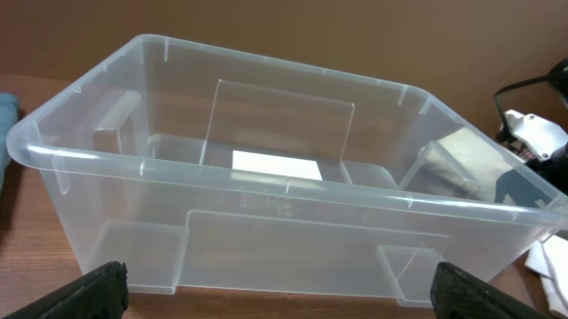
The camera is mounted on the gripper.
How far into the scene is pixel [160, 136], counting from the camera? Reply in plain English.
I'd say 42.7 cm.
How far is pixel [330, 151] from me, looking through this camera? Reply in plain English.
I'd say 47.6 cm.
Quick one: depth of pixel [297, 213]? Reply in plain English.
Roughly 20.4 cm from the viewpoint.
Less than 20 cm between the lens and pixel [82, 59]? Return a boolean.
False
What's the depth of pixel [63, 23] in this frame? Reply in plain English.
47.6 cm from the camera.
Taking 100 cm as the threshold, is pixel [417, 10] beyond it from the camera? Return a boolean.
False
Give me the depth of pixel [304, 40]. Reply in plain English.
Close to 56.0 cm.
need distance pixel [160, 136] to pixel [82, 59]
Reply in plain English.
I get 22.2 cm.
